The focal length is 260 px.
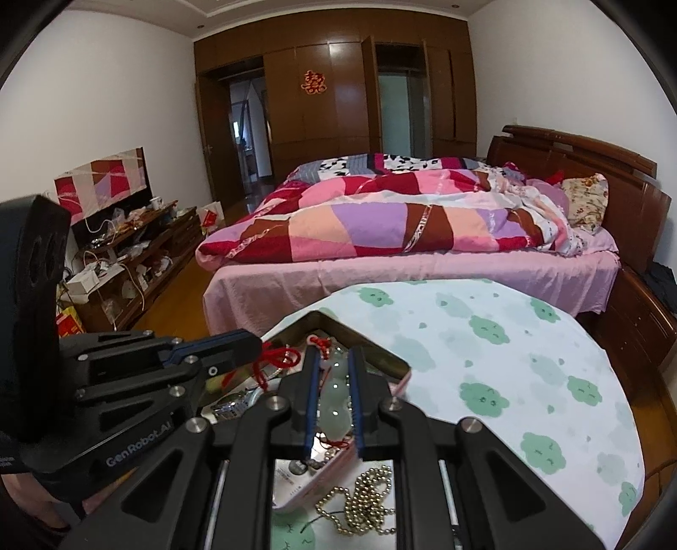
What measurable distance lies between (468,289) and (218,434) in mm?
435

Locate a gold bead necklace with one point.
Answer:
[364, 499]

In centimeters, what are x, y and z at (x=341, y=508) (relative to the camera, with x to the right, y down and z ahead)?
(1.0, 19.5, 16.8)

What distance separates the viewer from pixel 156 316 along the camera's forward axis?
1395 mm

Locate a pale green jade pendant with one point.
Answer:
[337, 402]

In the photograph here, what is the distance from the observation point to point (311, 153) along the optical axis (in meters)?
2.879

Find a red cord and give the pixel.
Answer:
[277, 358]

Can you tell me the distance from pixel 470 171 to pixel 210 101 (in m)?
3.340

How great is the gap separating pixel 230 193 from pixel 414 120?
2869 mm

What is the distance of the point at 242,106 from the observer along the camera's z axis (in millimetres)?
3267

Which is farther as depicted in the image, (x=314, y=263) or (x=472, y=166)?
(x=472, y=166)

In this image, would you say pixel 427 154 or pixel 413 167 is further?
pixel 427 154

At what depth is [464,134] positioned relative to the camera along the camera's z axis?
2.548 m

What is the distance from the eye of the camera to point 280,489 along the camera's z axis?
0.180m

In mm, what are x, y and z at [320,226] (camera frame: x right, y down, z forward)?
(-31, -207, 840)

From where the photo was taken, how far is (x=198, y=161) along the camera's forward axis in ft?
8.607

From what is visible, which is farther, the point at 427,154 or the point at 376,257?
the point at 427,154

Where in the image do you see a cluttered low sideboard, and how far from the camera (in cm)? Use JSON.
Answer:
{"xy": [127, 254], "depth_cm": 131.4}

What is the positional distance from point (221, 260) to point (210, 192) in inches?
104.62

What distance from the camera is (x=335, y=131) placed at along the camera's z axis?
2.705m

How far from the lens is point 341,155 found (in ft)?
9.439
